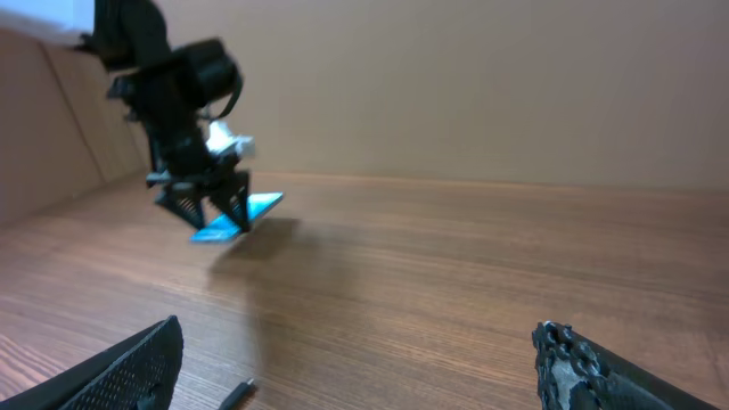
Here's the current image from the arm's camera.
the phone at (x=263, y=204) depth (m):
0.544
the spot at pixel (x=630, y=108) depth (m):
0.484
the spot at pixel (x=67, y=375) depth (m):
0.064
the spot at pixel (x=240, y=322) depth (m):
0.383
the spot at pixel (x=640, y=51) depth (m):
0.454
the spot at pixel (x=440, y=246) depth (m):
0.461
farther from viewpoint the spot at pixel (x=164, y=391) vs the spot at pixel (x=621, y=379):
spot at pixel (x=164, y=391)
